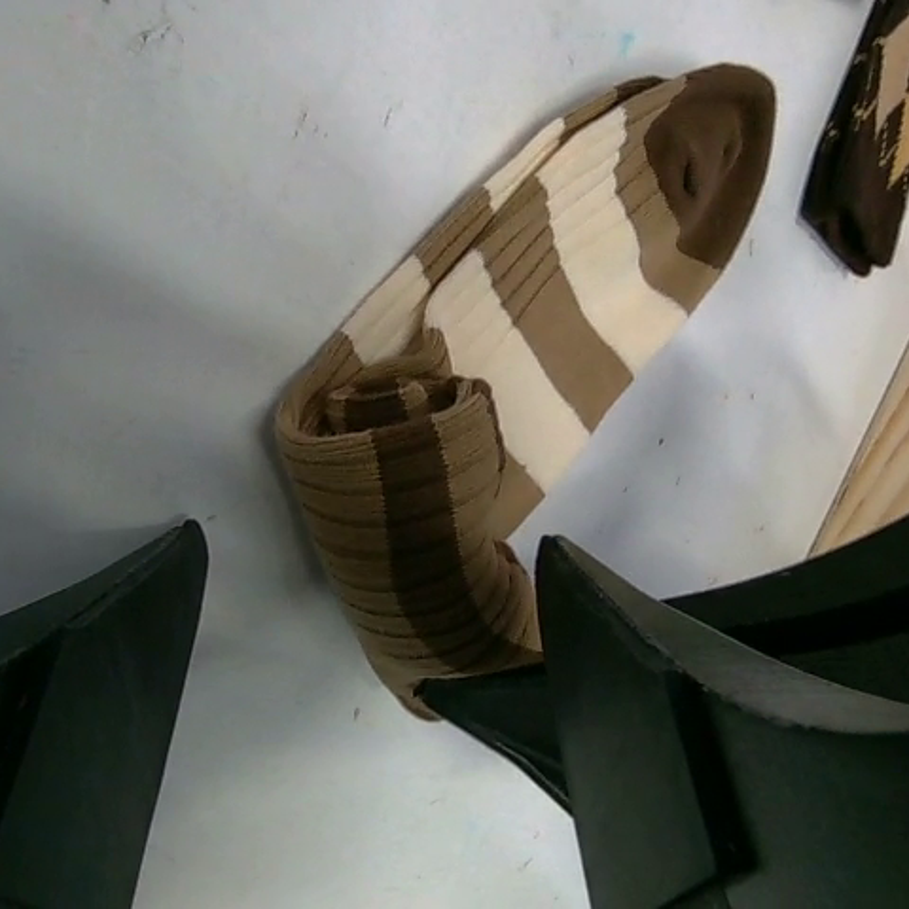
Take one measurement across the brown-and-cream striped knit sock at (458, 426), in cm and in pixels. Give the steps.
Physical size ≈ 15.0 cm
Endpoints: (359, 635), (622, 86)
Apparent size = √((622 - 359)² + (635 - 86)²) = 609 px
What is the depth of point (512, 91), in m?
0.171
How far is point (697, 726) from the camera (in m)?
0.069
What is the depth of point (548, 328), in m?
0.196
